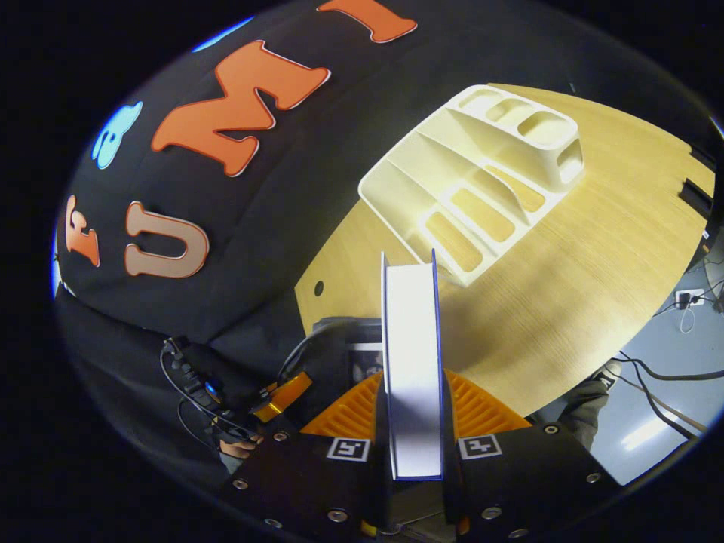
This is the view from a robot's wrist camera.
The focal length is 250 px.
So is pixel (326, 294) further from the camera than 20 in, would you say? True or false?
True.

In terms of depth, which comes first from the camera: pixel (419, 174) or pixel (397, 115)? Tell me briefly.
Comparing pixel (419, 174) and pixel (397, 115), the smaller distance from the camera belongs to pixel (419, 174).

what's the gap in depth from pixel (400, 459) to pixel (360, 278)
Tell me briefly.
The additional distance from the camera to pixel (360, 278), beyond pixel (400, 459), is 21.3 in.

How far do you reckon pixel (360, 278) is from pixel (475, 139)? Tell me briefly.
The distance from pixel (360, 278) to pixel (475, 139) is 18.5 in.

